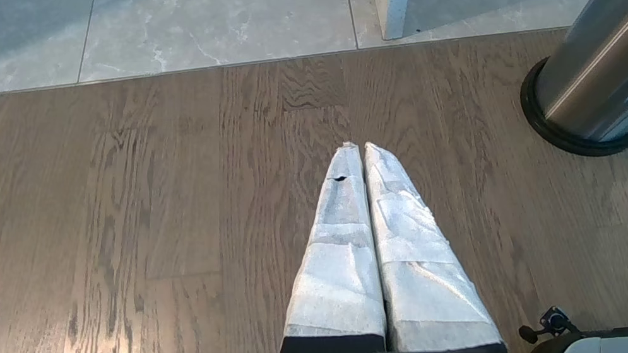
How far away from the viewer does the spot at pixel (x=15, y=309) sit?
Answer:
The distance from the camera to the spot at pixel (x=15, y=309) is 69.8 cm.
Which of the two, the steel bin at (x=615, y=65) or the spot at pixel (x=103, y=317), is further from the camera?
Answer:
Looking at the steel bin at (x=615, y=65) and the spot at pixel (x=103, y=317), the one further back is the spot at pixel (x=103, y=317).
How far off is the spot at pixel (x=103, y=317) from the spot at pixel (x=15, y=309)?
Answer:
The real-world distance between the spot at pixel (x=15, y=309) and the spot at pixel (x=103, y=317) is approximately 15.7 cm.
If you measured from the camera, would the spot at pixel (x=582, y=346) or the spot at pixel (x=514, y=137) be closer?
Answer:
Between the spot at pixel (x=582, y=346) and the spot at pixel (x=514, y=137), the one more in the foreground is the spot at pixel (x=582, y=346).
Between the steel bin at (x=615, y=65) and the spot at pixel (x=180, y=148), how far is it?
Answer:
As the crow flies, the spot at pixel (x=180, y=148) to the steel bin at (x=615, y=65) is 74.3 cm.
